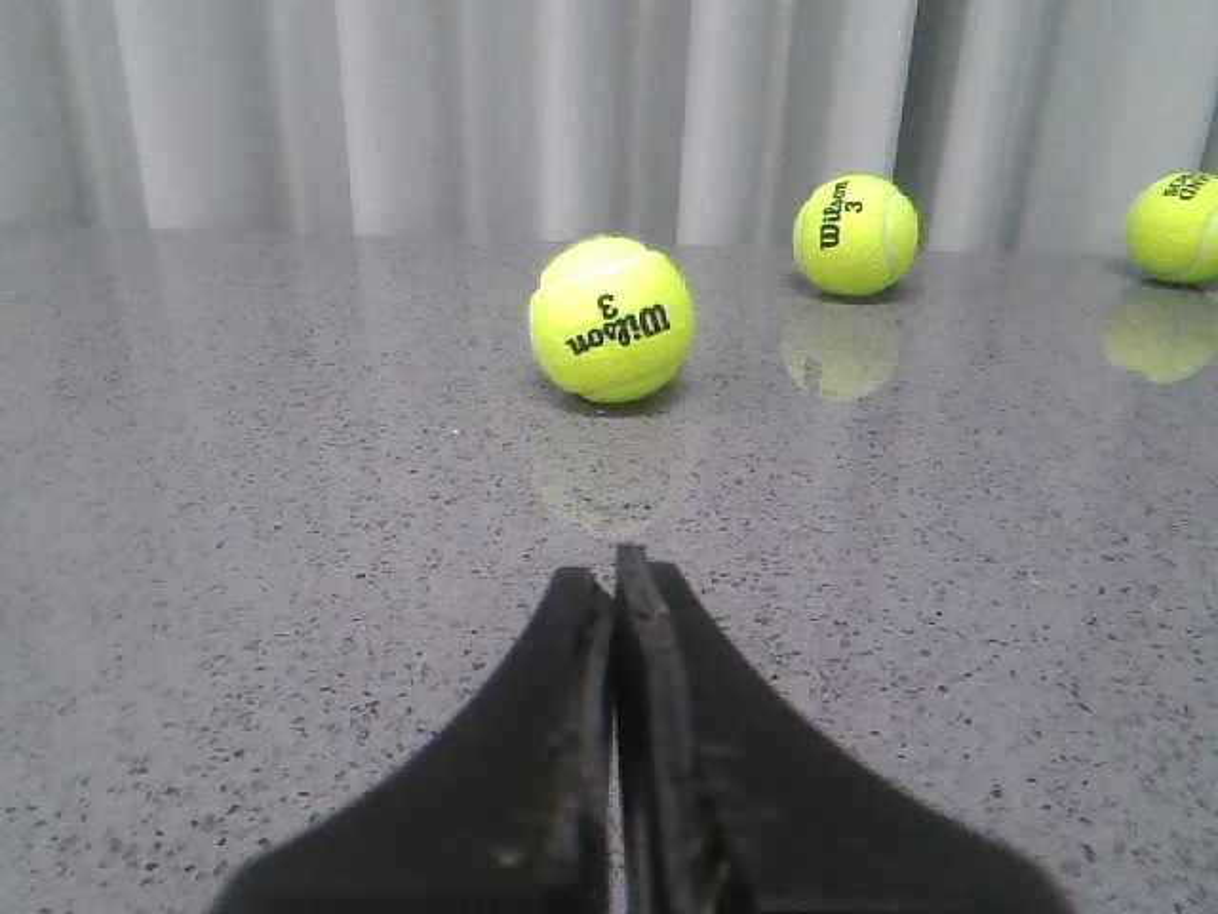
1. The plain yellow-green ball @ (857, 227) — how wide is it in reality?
Approximately 2.6 inches.
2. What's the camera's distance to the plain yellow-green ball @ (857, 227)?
About 19.8 inches from the camera.
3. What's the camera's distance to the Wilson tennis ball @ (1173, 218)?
Around 21.6 inches.
